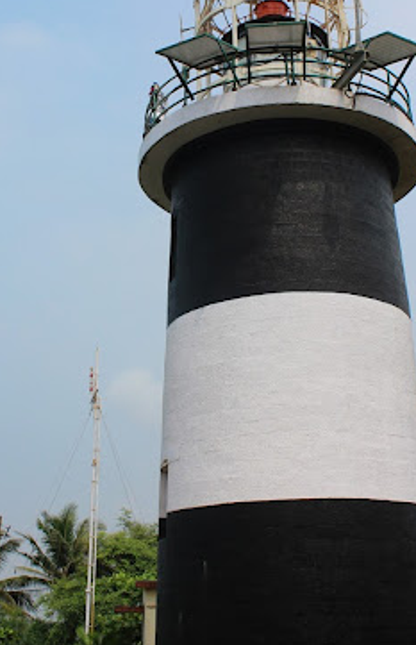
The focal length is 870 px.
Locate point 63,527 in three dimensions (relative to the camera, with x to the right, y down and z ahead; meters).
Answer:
(-7.56, 10.66, 46.50)

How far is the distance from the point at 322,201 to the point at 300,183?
1.46 feet

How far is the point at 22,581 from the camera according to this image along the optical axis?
46076 millimetres

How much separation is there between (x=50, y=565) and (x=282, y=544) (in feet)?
119

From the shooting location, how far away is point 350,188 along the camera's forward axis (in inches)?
556

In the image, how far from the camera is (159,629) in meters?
14.3

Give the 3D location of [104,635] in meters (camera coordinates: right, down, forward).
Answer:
(-2.76, 8.27, 23.95)

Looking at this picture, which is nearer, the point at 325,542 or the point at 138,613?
the point at 325,542

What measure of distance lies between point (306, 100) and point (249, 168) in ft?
4.66

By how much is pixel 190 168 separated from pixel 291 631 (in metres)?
7.47

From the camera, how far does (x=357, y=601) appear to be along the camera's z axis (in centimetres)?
1221

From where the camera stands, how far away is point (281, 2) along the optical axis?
1637cm

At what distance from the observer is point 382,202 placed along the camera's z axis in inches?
580

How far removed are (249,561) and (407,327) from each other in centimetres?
463

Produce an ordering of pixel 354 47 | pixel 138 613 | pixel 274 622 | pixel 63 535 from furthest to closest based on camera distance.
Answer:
pixel 63 535
pixel 138 613
pixel 354 47
pixel 274 622

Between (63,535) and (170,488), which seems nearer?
(170,488)

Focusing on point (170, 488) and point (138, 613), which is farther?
point (138, 613)

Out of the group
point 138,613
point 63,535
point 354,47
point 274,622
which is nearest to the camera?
point 274,622

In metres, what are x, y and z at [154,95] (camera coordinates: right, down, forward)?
(-0.96, -4.06, 15.35)

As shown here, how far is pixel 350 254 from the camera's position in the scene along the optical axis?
13702 millimetres

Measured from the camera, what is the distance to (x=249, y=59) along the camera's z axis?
549 inches

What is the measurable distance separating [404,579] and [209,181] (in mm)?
6782

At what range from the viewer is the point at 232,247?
13.8 metres
